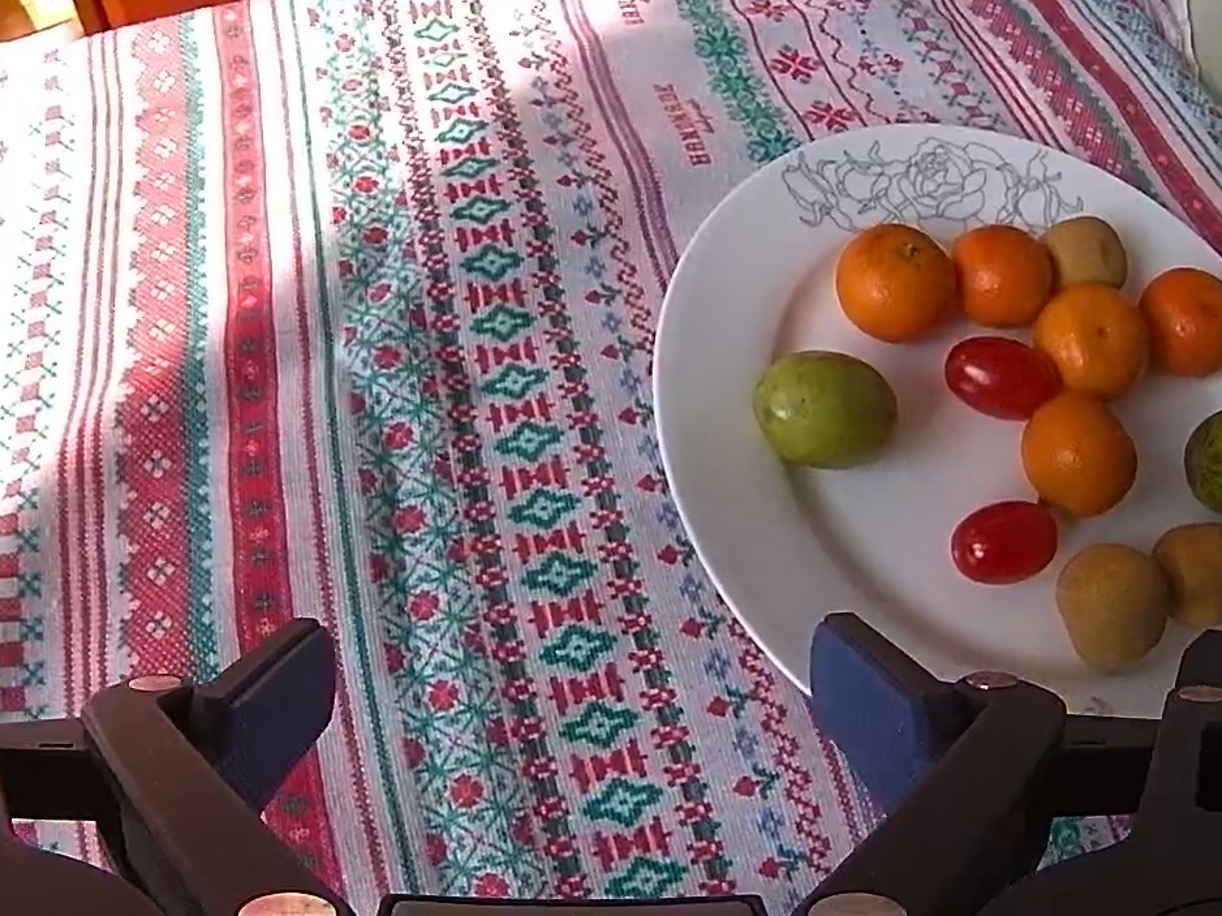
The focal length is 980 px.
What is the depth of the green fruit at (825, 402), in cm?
22.0
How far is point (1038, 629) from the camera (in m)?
0.208
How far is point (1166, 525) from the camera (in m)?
0.222
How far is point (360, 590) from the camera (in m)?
0.216
